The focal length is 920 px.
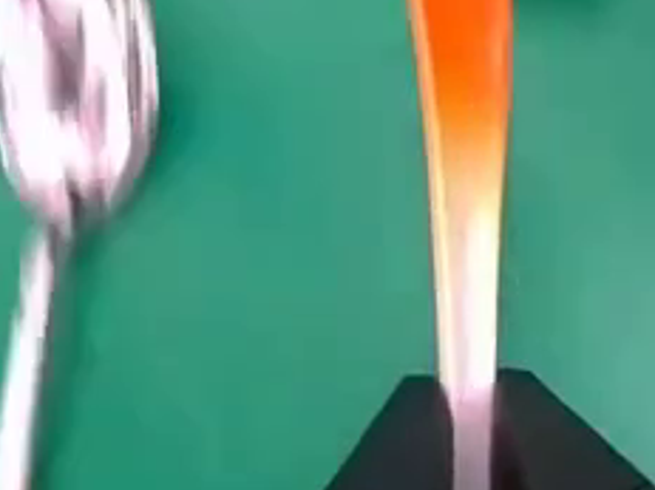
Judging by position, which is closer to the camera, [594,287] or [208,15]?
[594,287]

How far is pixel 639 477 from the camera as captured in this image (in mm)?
77

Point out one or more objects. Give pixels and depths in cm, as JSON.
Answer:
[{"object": "handle", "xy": [466, 406], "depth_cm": 9.5}]

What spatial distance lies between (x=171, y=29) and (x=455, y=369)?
0.495ft

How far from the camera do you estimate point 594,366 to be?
0.163m

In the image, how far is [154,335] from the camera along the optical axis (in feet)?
0.632

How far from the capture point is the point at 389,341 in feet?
0.578

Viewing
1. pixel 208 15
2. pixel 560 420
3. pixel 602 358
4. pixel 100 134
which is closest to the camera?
pixel 560 420

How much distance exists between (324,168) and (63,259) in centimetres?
6.1

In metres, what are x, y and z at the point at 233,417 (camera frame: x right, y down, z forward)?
(-0.018, 0.034, 0.179)

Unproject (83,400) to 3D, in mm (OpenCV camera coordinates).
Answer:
(-51, 32, 191)

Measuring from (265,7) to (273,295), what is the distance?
2.99 inches

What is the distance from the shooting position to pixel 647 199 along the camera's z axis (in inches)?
6.82

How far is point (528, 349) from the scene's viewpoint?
16.8cm

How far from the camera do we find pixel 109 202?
199 millimetres

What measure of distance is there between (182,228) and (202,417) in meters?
0.044

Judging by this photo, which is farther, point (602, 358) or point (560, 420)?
point (602, 358)

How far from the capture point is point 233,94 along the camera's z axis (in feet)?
0.701
